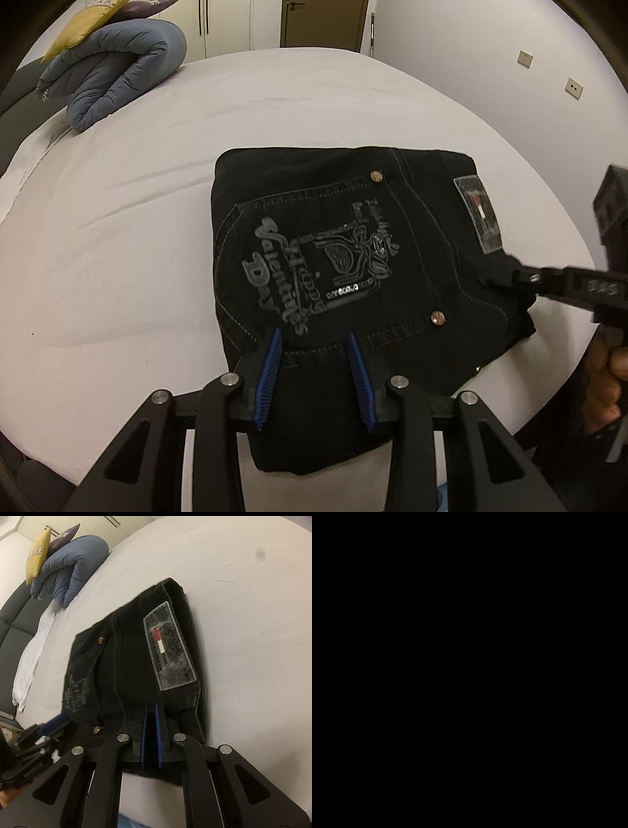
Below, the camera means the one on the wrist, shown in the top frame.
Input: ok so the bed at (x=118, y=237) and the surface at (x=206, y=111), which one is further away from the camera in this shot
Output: The surface at (x=206, y=111).
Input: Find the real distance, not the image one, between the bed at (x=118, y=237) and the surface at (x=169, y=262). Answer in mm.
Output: My estimate is 90 millimeters.
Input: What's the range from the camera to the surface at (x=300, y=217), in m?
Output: It's roughly 0.18 meters from the lens.
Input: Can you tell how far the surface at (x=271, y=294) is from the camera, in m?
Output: Approximately 0.16 meters.
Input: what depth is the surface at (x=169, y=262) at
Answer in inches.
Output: Looks like 8 inches.
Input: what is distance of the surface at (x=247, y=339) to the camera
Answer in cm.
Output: I'd say 14 centimeters.
